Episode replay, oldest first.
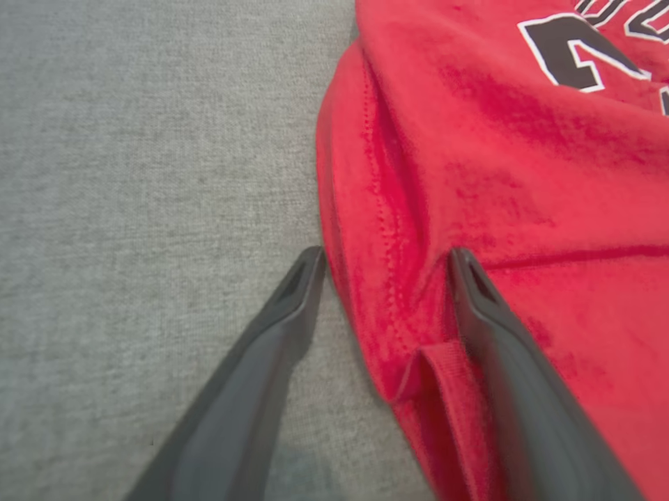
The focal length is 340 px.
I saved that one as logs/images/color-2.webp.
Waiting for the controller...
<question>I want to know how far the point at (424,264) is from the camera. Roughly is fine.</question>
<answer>10 cm</answer>
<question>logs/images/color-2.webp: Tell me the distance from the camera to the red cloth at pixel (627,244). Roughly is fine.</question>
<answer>10 cm</answer>
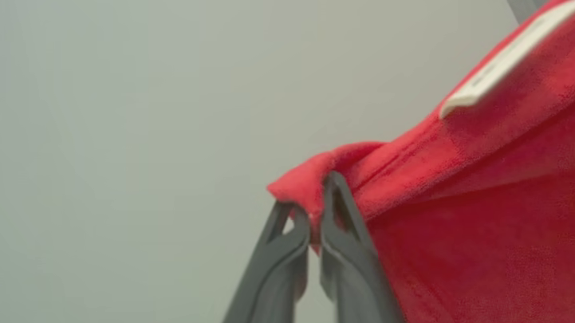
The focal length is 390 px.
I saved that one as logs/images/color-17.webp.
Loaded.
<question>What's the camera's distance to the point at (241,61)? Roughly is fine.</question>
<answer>44 cm</answer>
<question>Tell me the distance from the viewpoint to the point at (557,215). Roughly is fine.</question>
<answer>15 cm</answer>
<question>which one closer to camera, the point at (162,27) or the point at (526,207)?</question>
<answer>The point at (526,207)</answer>
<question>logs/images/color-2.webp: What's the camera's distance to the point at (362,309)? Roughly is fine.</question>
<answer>9 cm</answer>
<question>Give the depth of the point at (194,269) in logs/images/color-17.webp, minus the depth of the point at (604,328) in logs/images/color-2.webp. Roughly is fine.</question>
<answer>38 cm</answer>
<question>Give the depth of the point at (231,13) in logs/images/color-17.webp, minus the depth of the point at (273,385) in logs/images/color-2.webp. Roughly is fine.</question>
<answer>36 cm</answer>
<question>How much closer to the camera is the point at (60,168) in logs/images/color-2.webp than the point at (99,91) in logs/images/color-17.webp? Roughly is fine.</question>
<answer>33 cm</answer>
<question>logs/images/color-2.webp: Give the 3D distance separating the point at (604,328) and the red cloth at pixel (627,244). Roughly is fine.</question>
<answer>3 cm</answer>
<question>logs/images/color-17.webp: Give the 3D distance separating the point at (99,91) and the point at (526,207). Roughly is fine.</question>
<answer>43 cm</answer>
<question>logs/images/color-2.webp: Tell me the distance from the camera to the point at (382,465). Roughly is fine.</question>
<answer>8 cm</answer>
